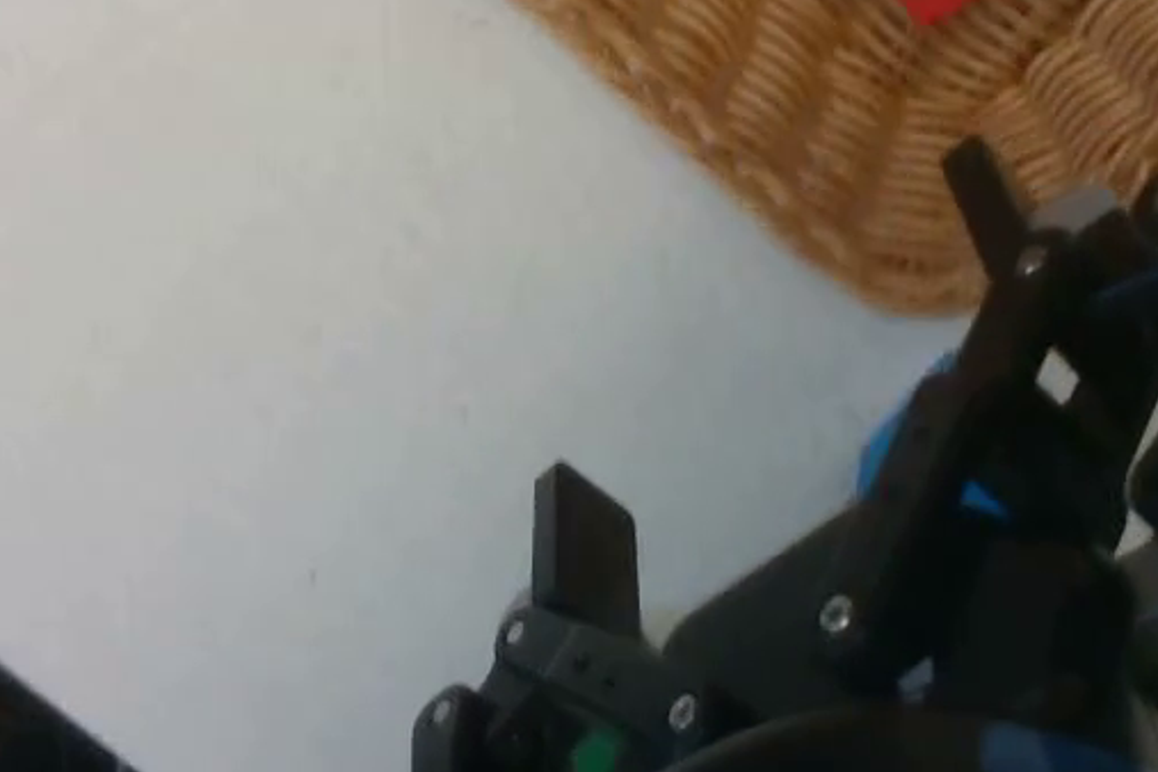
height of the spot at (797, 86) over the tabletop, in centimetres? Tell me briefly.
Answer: Measured up from the tabletop, the spot at (797, 86) is at 3.3 cm.
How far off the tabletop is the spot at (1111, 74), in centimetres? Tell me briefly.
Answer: Measured up from the tabletop, the spot at (1111, 74) is at 3.4 cm.
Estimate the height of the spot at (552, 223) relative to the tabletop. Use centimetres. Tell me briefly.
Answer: Relative to the tabletop, the height of the spot at (552, 223) is 0.0 cm.
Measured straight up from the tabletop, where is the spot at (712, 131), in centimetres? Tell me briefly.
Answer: Measured up from the tabletop, the spot at (712, 131) is at 6.1 cm.
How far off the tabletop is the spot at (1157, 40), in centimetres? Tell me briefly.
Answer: Measured up from the tabletop, the spot at (1157, 40) is at 3.5 cm.
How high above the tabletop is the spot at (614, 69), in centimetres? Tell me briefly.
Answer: The spot at (614, 69) is 6.1 cm above the tabletop.
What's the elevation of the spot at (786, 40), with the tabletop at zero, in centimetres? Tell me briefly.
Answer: The spot at (786, 40) is 2.7 cm above the tabletop.
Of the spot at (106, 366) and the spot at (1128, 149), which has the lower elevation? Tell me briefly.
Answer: Of the spot at (106, 366) and the spot at (1128, 149), the spot at (106, 366) is lower.
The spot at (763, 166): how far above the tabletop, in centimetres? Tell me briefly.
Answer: Relative to the tabletop, the height of the spot at (763, 166) is 5.9 cm.
